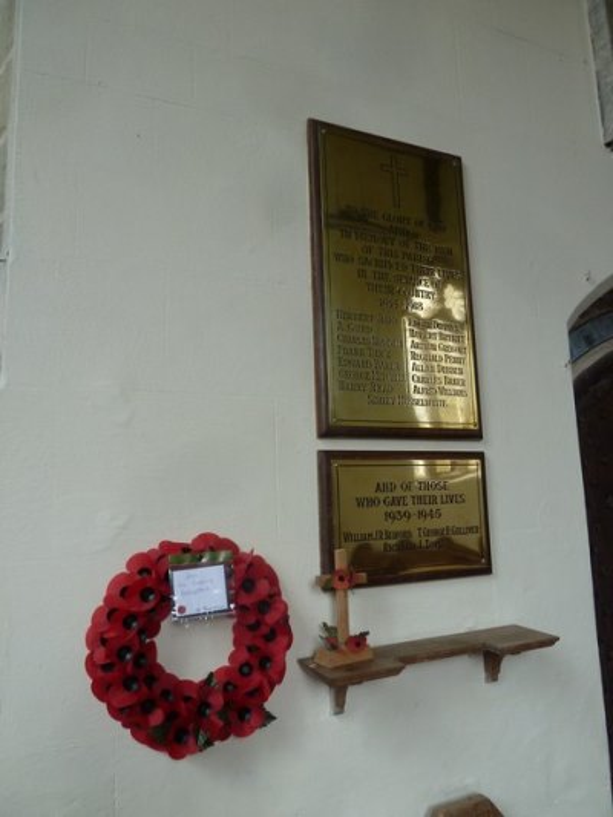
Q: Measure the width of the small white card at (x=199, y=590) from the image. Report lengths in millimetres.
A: 110 mm
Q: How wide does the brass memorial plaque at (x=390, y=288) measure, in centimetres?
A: 37.7 cm
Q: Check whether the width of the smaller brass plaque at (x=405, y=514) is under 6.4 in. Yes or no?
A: no
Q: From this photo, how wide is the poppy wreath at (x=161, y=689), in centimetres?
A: 41.7 cm
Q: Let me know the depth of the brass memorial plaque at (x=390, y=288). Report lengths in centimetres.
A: 188.0 cm
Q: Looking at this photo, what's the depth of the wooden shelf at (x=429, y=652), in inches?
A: 66.2 in
